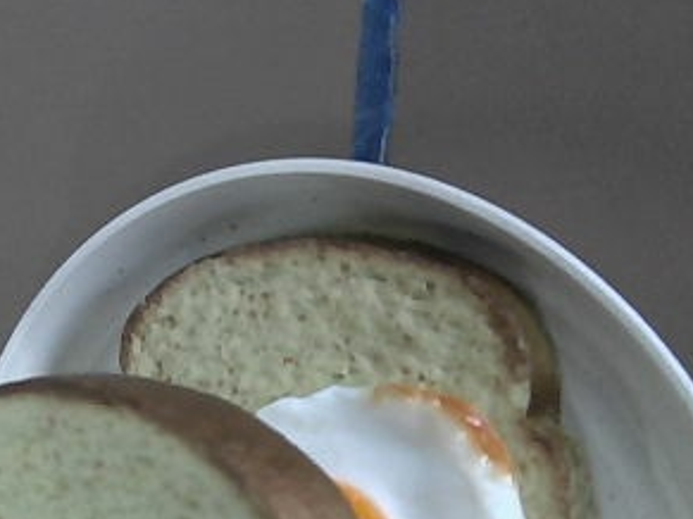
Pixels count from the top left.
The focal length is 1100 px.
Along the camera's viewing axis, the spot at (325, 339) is 23.8cm out.
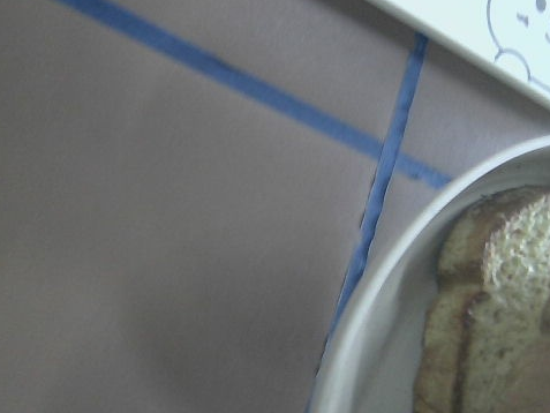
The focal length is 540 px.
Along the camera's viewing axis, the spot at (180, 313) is 23.2cm out.
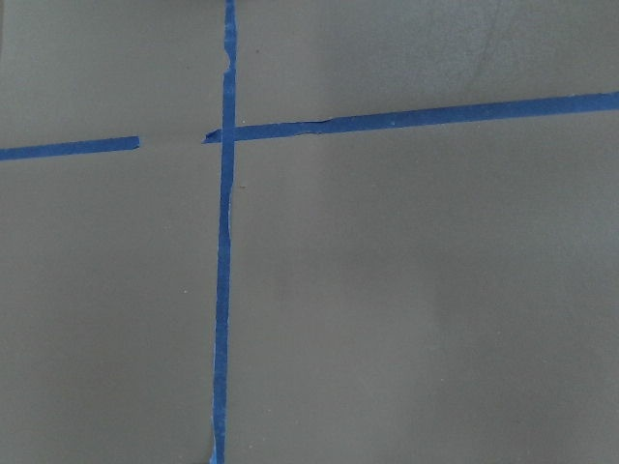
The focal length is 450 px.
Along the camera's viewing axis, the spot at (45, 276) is 34.9cm out.
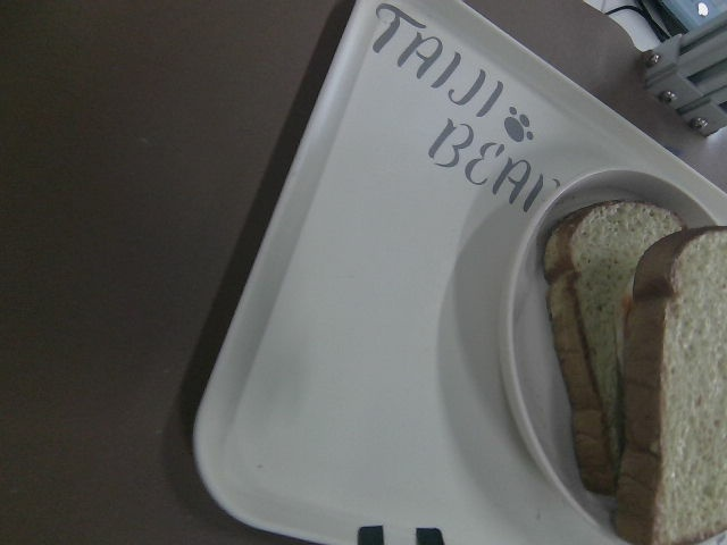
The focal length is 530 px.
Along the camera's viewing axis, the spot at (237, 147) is 22.4cm out.
